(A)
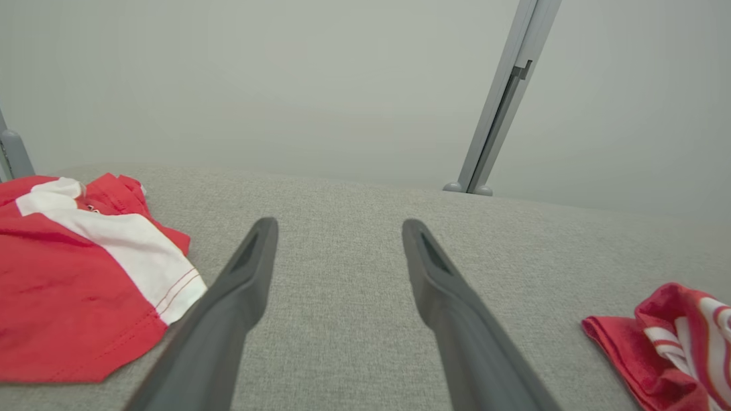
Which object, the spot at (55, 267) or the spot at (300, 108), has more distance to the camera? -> The spot at (300, 108) sits farther back.
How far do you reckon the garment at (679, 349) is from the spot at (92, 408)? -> 0.332 m
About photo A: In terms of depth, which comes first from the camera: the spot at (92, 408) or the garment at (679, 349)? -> The spot at (92, 408) is closer to the camera.
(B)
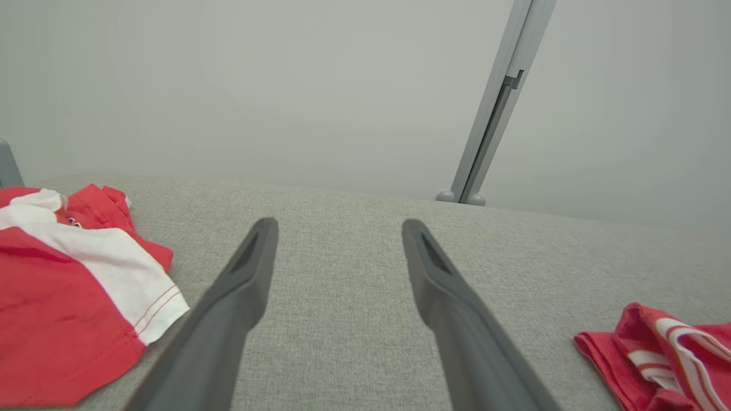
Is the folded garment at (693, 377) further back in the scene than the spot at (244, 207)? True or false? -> False
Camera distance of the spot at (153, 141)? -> Estimated at 0.634 m.
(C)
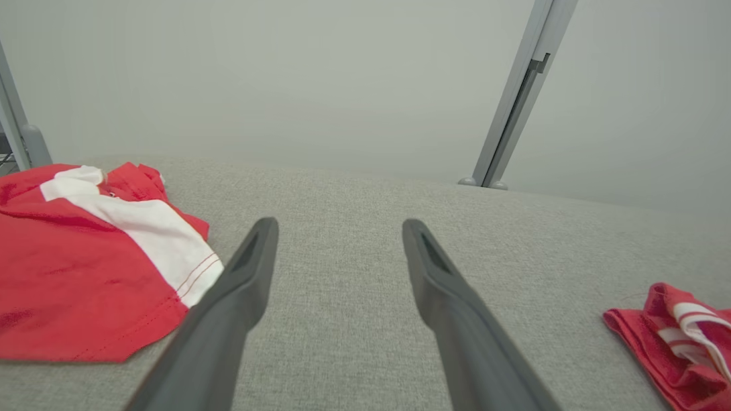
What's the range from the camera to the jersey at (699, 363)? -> Around 0.185 m.
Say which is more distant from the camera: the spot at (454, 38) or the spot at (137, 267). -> The spot at (454, 38) sits farther back.
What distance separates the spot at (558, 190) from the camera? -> About 0.739 m from the camera.
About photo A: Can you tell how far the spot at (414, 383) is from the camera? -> About 0.188 m.
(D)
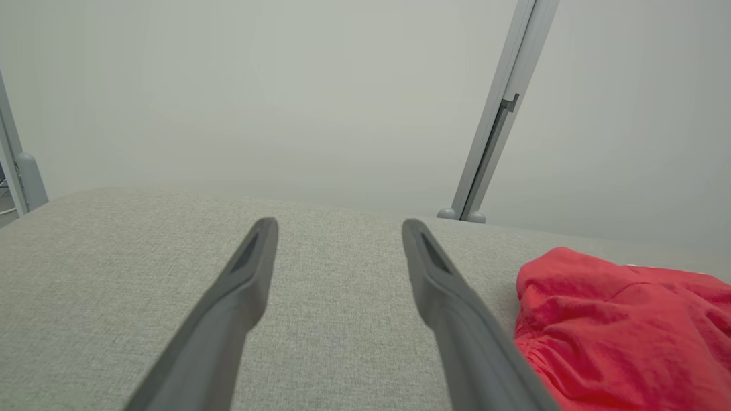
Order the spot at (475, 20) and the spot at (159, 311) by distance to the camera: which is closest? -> The spot at (159, 311), it seems.
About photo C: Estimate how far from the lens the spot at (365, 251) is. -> 0.265 m, roughly.
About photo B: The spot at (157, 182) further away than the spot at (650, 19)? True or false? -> False
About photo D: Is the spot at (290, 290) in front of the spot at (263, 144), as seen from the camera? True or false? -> True
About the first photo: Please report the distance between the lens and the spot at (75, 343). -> I'd estimate 0.165 m.
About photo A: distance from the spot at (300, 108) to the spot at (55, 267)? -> About 0.506 m apart.
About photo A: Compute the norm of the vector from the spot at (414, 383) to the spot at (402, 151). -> Close to 0.545 m.
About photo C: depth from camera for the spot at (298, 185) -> Roughly 0.357 m.
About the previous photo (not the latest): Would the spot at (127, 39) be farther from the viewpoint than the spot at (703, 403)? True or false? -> True
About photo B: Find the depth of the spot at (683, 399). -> That's 0.177 m.
